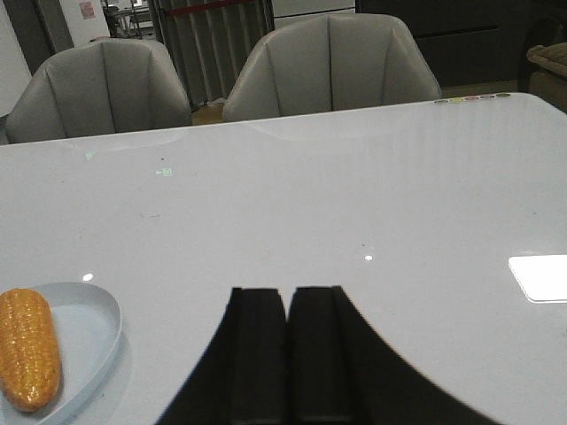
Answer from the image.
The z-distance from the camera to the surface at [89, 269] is 0.477m.
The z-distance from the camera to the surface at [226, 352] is 0.086m.
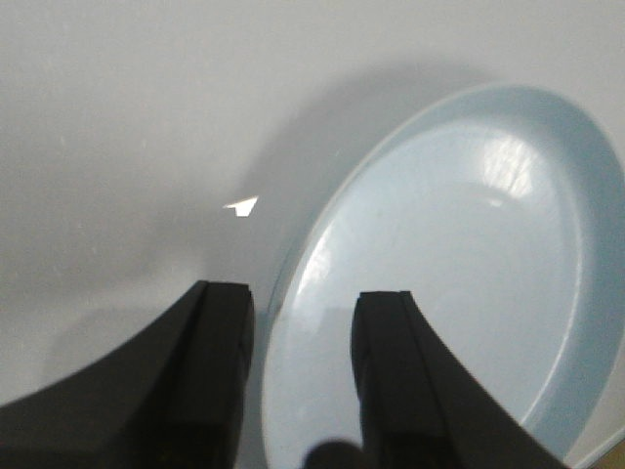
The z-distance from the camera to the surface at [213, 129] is 0.143m.
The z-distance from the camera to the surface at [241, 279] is 0.158m.
